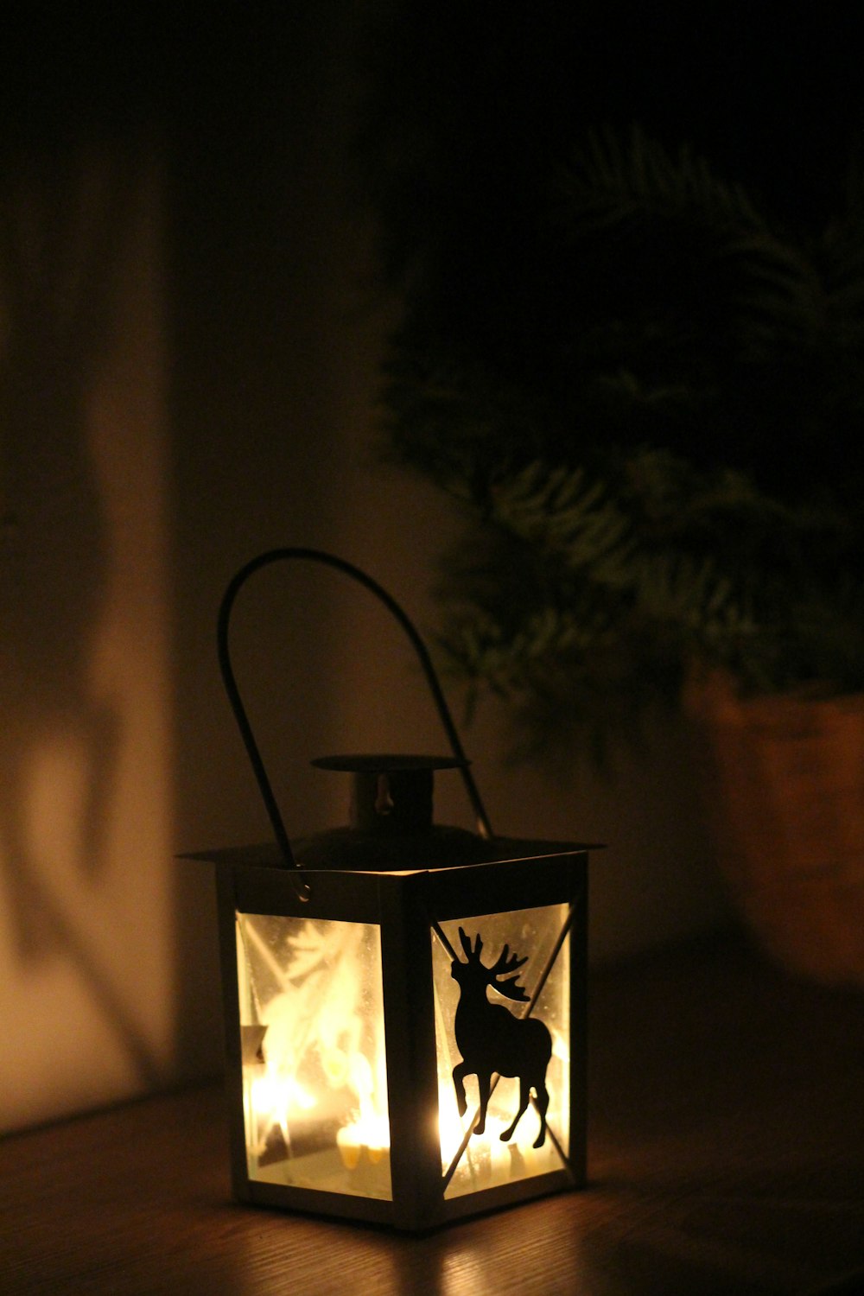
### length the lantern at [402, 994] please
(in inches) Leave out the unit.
6.6

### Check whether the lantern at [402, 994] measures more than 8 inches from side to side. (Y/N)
N.

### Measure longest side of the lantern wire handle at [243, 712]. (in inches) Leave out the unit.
3.7

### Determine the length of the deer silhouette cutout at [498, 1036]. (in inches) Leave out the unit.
2.1

